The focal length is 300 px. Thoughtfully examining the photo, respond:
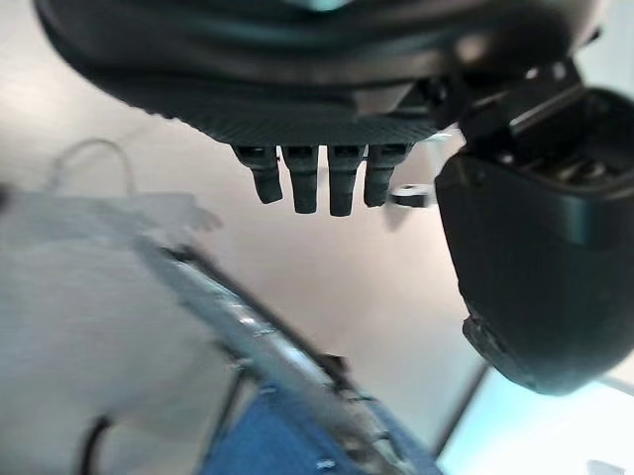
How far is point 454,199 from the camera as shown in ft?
0.23

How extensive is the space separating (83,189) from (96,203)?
0.087 ft

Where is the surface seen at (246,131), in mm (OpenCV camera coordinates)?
(-21, -28, 73)

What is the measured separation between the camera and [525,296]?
0.218 ft

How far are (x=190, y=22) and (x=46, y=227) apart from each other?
602 millimetres

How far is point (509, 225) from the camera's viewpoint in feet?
0.20

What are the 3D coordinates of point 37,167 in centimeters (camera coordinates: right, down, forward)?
(-43.9, -11.6, 44.7)

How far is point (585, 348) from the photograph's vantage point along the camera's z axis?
2.45 inches

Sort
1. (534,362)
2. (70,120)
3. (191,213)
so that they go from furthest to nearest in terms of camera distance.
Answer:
(191,213) > (70,120) > (534,362)

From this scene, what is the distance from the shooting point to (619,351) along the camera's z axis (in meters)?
0.06

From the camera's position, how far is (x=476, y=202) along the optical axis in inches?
2.60

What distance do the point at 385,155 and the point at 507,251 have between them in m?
0.08

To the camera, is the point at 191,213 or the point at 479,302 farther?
the point at 191,213

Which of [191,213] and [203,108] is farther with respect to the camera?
[191,213]

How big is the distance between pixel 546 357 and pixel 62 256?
2.122 ft

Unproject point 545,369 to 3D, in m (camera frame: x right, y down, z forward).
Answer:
(0.050, 0.029, 0.071)

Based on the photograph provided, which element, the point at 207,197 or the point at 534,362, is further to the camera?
the point at 207,197

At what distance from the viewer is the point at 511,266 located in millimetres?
66

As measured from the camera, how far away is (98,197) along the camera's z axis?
1.642ft

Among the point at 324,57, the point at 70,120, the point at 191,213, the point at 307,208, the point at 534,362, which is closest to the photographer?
the point at 324,57

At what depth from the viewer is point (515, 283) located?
0.221 feet

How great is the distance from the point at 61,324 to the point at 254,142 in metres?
0.64
